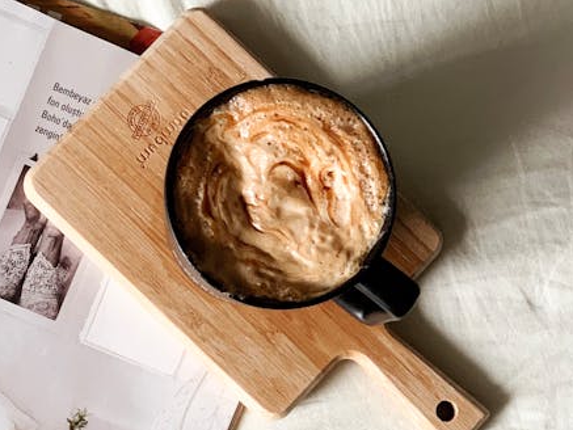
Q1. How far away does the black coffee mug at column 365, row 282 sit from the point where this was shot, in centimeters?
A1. 62.6 centimeters, roughly.

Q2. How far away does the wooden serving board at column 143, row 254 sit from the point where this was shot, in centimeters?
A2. 68.0 centimeters, roughly.

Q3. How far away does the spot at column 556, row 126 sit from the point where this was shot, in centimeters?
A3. 70.4 centimeters, roughly.

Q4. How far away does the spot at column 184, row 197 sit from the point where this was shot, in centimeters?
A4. 63.4 centimeters, roughly.

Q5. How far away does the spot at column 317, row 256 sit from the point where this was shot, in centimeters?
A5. 63.4 centimeters, roughly.

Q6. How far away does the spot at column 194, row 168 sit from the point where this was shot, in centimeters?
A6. 63.4 centimeters, roughly.

